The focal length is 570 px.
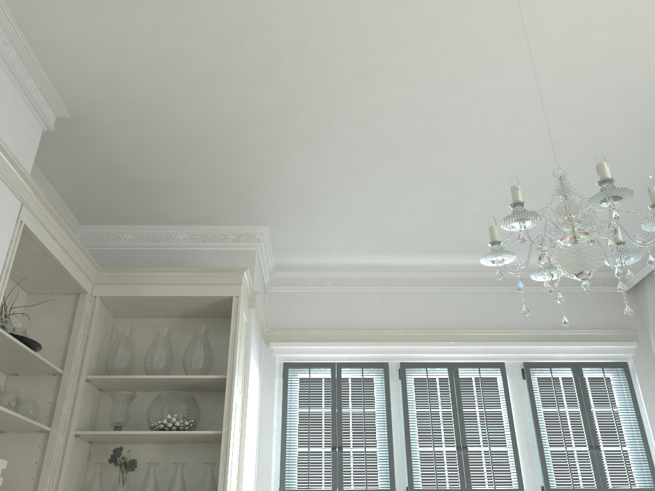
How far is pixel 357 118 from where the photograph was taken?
3.21m

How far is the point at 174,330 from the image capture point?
394 centimetres

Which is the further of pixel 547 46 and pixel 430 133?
pixel 430 133

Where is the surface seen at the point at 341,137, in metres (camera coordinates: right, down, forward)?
(0.09, -0.64, 3.36)

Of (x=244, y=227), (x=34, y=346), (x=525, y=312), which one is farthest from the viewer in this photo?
(x=244, y=227)

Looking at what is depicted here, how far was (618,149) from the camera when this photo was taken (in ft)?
11.4

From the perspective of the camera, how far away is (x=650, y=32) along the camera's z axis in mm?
2679

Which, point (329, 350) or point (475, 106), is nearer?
point (475, 106)

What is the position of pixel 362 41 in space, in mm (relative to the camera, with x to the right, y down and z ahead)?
(167, -977, 2721)

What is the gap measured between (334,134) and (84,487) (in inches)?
103

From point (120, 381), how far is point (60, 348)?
41cm

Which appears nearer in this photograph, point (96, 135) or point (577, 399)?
point (96, 135)

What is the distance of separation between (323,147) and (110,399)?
7.02ft

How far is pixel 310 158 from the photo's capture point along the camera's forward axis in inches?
139

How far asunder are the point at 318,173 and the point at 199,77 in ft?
3.43

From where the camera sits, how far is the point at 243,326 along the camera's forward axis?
3776mm

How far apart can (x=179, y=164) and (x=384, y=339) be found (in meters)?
2.26

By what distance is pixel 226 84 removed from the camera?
2969 mm

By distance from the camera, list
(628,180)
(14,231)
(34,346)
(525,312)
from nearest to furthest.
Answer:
(525,312) → (14,231) → (34,346) → (628,180)

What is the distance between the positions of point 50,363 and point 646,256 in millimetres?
4445

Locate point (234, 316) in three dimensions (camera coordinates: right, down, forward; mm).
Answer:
(-590, 448, 3596)

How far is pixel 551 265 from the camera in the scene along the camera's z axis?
84.2 inches

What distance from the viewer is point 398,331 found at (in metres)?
4.77
